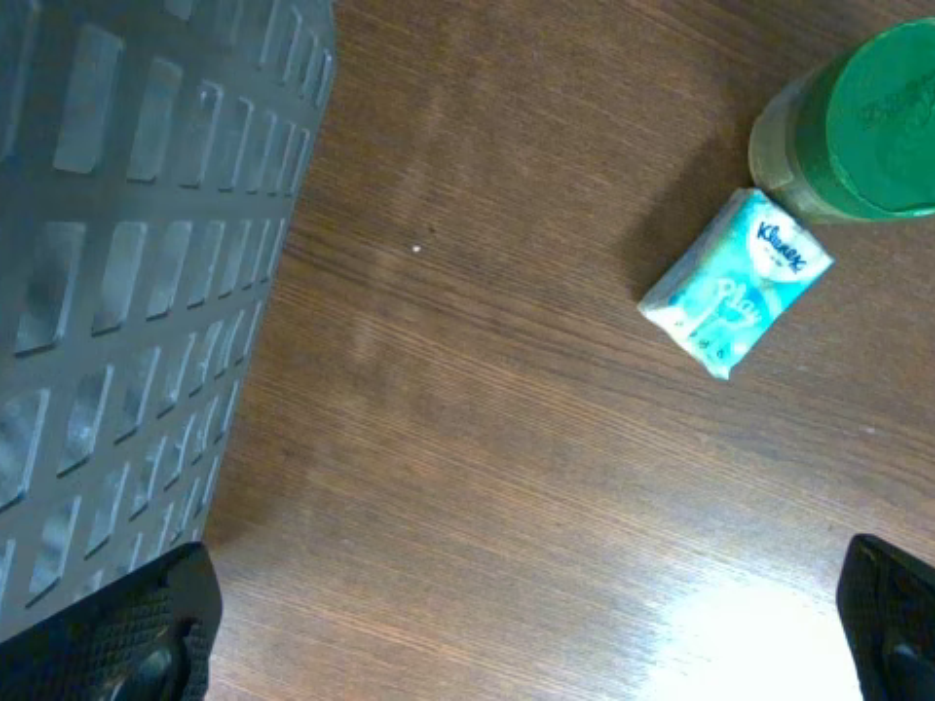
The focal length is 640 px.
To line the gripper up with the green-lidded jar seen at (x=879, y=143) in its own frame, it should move 12.0 cm right and 4.1 cm up.
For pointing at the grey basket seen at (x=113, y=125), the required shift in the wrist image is up.
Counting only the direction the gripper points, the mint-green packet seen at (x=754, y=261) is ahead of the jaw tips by 19.5 cm.
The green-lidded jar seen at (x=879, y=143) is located 20.2 cm from the end effector's fingertips.
